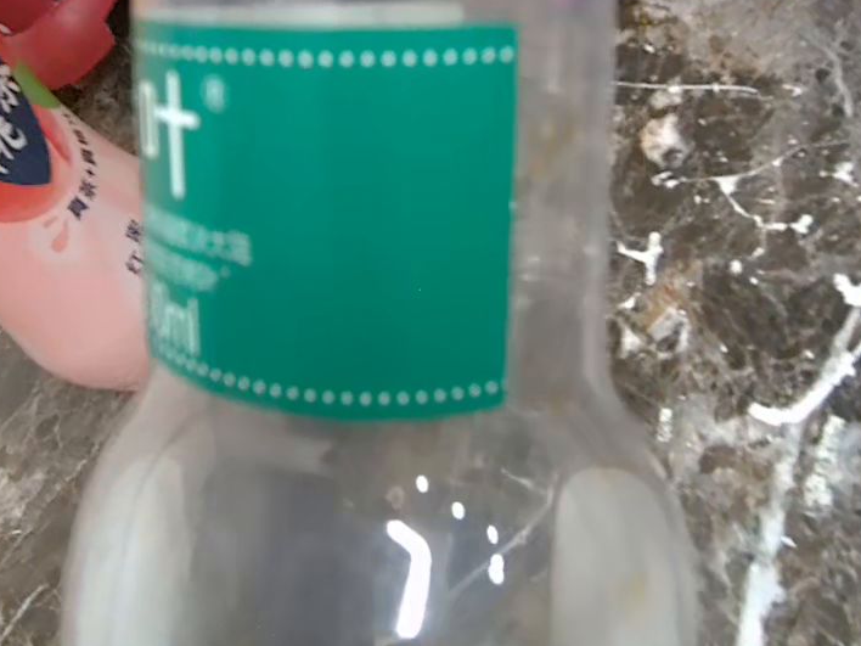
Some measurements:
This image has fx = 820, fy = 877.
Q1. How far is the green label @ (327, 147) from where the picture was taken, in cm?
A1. 5.6 centimetres

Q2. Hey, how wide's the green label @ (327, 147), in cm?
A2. 2.8 centimetres

